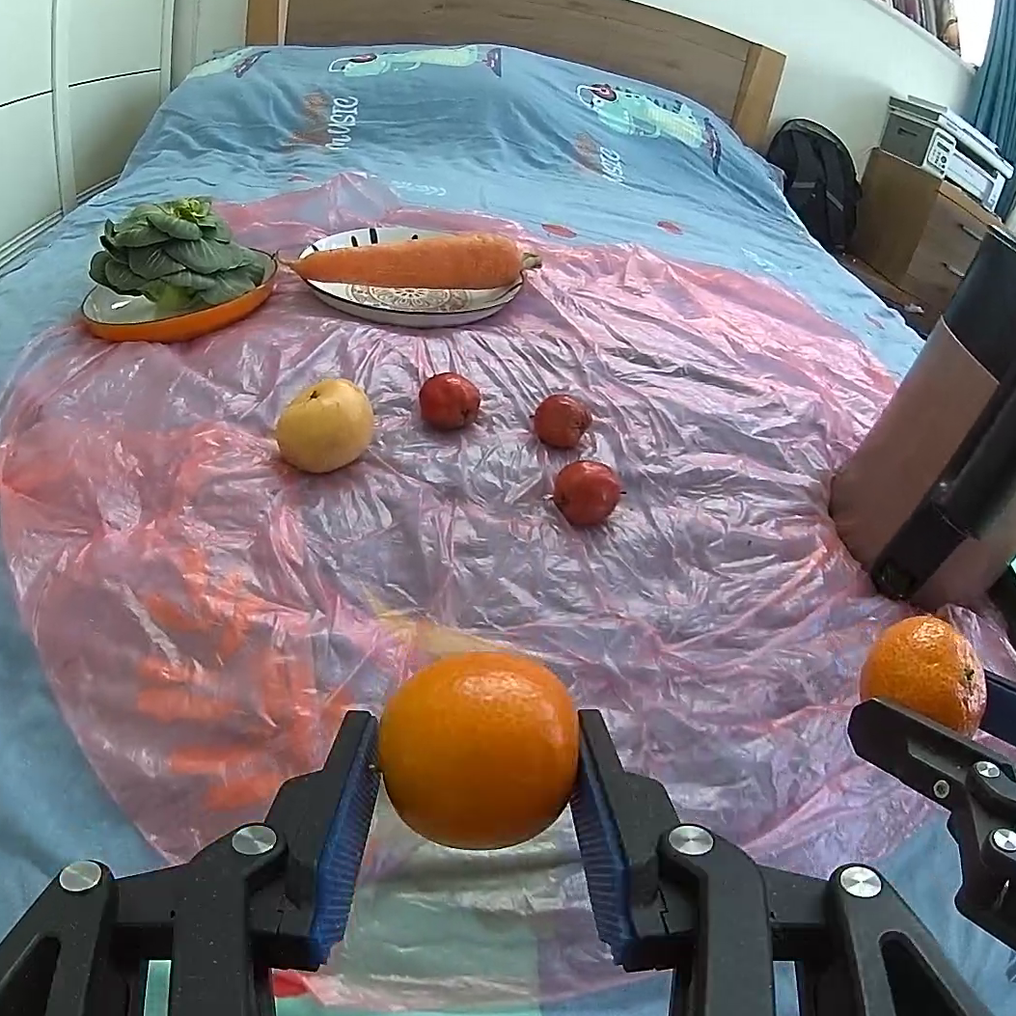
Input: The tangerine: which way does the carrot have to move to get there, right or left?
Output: right
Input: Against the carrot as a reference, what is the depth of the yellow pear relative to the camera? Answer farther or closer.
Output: closer
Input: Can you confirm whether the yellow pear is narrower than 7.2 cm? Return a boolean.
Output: true
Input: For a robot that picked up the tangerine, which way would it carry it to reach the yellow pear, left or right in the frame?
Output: left
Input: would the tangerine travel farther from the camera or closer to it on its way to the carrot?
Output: farther
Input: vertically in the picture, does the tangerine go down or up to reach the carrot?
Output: up
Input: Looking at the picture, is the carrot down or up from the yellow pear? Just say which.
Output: up
